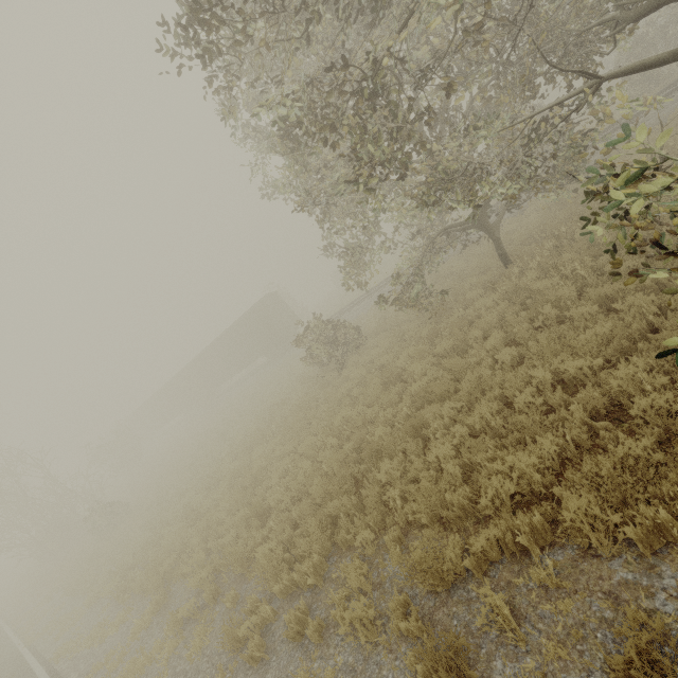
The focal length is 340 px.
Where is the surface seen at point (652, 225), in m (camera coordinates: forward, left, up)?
(4.12, -3.80, 1.38)

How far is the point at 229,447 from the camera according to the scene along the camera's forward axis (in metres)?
16.4

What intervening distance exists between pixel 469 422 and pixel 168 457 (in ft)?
97.3

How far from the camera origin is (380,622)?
433 centimetres

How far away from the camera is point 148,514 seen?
16.5 meters

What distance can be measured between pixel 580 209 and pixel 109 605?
20.2 meters

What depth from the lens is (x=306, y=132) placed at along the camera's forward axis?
6.03 m

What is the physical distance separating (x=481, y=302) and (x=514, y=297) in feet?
5.19

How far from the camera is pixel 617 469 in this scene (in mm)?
3803

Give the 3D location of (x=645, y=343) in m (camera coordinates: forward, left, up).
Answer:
(5.30, -4.80, -0.07)

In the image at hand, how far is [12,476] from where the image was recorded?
910 inches

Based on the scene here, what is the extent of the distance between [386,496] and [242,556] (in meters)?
3.97

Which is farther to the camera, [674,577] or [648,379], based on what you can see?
[648,379]

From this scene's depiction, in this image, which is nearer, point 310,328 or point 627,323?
point 627,323

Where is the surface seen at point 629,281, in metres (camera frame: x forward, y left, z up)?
(4.18, -3.58, 0.71)

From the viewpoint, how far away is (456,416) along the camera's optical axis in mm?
7230

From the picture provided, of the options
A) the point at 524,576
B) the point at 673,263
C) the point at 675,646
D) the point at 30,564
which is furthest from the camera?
the point at 30,564

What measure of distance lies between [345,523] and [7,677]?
1513 cm

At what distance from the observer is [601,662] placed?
2.97m

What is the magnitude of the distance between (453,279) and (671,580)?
13.7m

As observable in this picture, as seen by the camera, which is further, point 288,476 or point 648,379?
point 288,476

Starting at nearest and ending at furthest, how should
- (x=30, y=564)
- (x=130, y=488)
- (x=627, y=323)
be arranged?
1. (x=627, y=323)
2. (x=130, y=488)
3. (x=30, y=564)

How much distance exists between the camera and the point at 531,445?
5066mm
